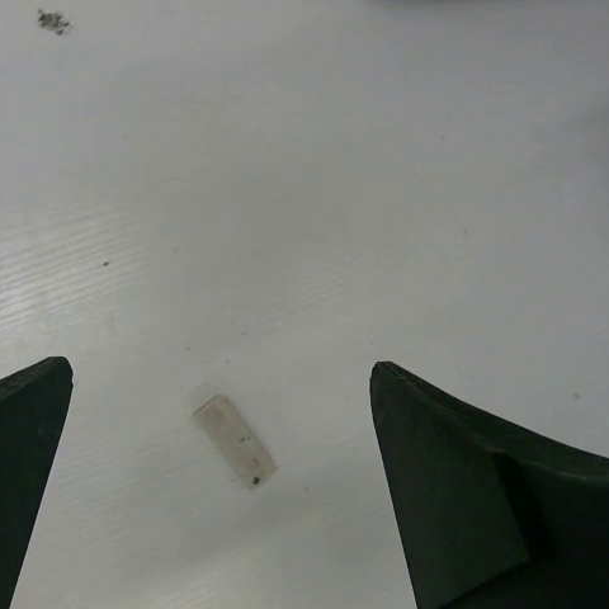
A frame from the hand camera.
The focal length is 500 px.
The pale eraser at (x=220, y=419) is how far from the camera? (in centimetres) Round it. 28 centimeters
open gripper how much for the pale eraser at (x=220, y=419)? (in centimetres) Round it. 2 centimeters
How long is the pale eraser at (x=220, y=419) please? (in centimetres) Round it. 5 centimeters
